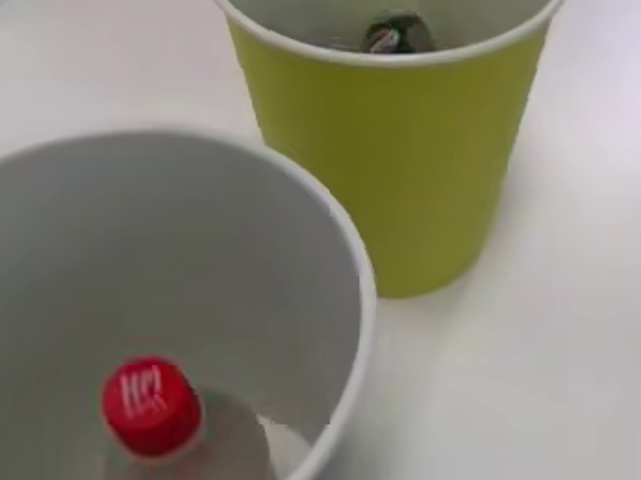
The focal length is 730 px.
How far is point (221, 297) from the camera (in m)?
0.394
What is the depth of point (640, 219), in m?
0.600
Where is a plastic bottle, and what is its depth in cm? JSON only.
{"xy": [175, 456], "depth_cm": 29.6}
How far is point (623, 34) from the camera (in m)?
0.743
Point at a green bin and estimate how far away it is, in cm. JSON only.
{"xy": [408, 139], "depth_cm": 39.9}
